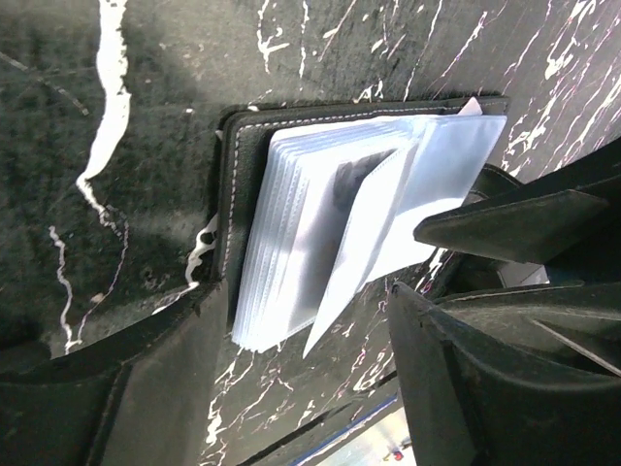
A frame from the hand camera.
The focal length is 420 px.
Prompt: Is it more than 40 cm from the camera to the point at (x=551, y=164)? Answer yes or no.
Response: no

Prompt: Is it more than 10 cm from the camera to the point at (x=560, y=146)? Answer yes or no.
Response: yes

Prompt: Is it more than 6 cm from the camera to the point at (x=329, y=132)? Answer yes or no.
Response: yes

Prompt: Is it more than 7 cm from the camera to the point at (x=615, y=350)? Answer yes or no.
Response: yes

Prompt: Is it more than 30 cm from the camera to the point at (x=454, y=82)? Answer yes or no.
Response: no

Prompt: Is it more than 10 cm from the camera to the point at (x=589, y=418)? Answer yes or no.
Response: no

